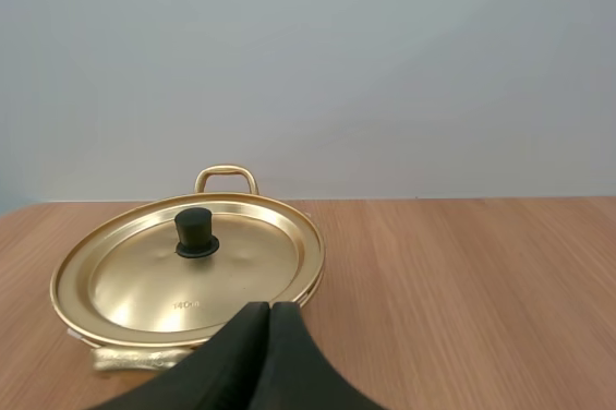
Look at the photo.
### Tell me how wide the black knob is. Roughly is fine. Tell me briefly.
To fit around the black knob, the fingers should spread 0.02 meters.

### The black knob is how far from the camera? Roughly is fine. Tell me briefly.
Looking through the camera, the black knob is about 0.26 meters away.

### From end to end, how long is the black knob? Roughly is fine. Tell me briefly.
Taking its longest dimension, the black knob measures about 0.03 meters.

